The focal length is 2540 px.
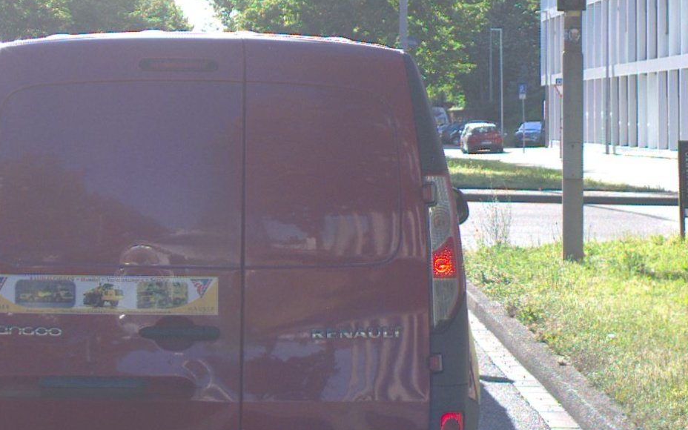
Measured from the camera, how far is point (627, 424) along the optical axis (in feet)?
39.4

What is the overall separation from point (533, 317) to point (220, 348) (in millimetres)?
10632

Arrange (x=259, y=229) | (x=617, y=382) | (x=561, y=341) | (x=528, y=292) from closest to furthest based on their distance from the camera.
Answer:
(x=259, y=229), (x=617, y=382), (x=561, y=341), (x=528, y=292)

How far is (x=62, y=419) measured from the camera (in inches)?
298

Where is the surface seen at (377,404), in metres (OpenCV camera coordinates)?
(0.10, 0.55, 7.47)

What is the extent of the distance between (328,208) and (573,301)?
36.1 feet

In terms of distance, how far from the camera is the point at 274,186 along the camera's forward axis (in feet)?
24.7

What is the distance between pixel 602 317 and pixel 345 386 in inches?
386

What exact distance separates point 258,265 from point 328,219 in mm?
246

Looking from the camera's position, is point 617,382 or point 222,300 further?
point 617,382

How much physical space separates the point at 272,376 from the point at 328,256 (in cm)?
39

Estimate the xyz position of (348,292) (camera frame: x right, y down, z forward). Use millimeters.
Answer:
(12, 226, 7484)

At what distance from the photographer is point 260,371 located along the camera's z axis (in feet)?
24.2

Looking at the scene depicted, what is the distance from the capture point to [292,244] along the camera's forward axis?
749cm

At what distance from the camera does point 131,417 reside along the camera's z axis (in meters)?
7.51

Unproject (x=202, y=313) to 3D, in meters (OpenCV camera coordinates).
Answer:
(-0.42, 0.29, 7.46)

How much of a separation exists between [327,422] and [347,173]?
0.73 meters

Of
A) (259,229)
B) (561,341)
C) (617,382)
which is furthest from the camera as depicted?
(561,341)

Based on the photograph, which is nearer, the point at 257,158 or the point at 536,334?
the point at 257,158

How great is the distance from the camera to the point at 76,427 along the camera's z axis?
7.58m

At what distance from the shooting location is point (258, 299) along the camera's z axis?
748 centimetres

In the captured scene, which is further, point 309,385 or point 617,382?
point 617,382

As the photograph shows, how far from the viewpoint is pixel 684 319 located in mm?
17048
